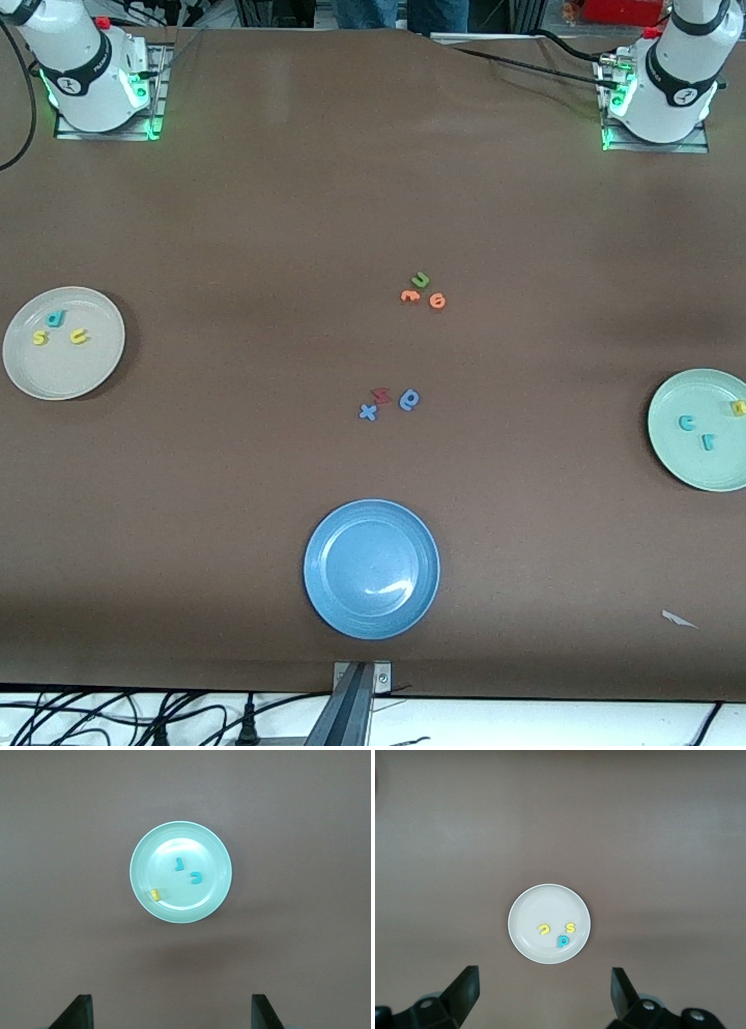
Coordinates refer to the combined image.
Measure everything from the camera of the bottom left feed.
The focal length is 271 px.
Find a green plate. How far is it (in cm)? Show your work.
Location: (173, 839)
Endpoints: (129, 872), (232, 872)
Span in pixels = 232 − 129 = 103 px
Physical span ≈ 19.9 cm
Distance from the camera = focal length × physical span ÷ span in pixels = 271 × 19.9 ÷ 103 = 52.4 cm
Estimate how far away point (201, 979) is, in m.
0.58
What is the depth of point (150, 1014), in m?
0.59
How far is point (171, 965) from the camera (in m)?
0.58
